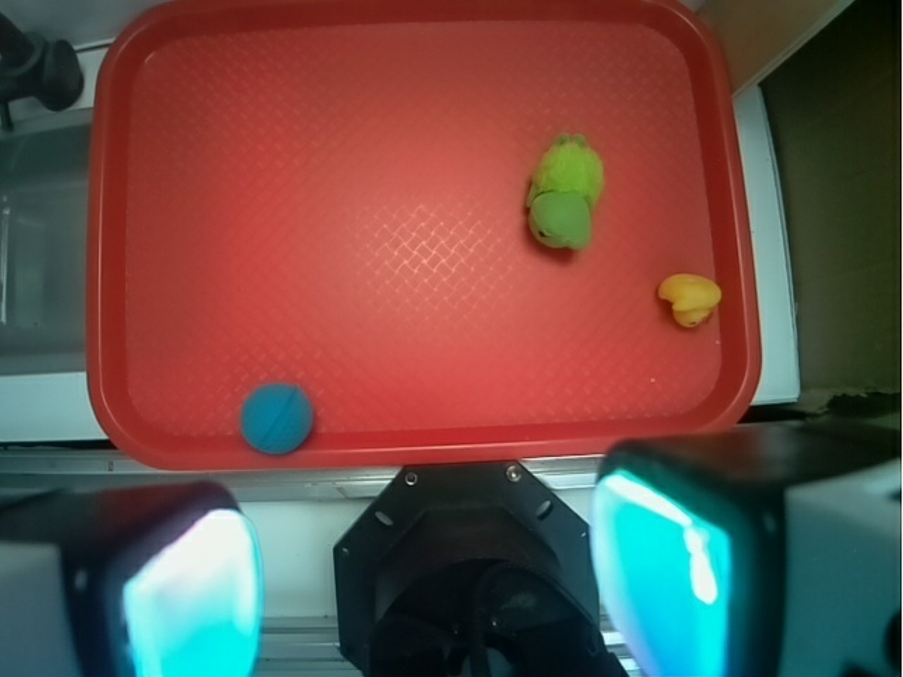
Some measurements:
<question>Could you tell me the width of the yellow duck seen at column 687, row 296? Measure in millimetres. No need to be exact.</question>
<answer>33</answer>
